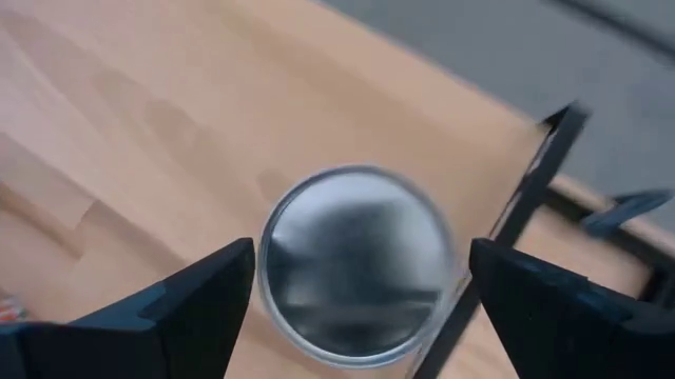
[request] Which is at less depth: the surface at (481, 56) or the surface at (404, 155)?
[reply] The surface at (404, 155)
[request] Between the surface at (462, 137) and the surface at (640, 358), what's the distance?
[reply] 18.5 centimetres
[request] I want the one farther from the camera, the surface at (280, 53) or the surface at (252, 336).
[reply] The surface at (252, 336)
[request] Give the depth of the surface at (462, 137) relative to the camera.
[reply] 22.4 centimetres
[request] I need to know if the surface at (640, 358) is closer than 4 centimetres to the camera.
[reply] No
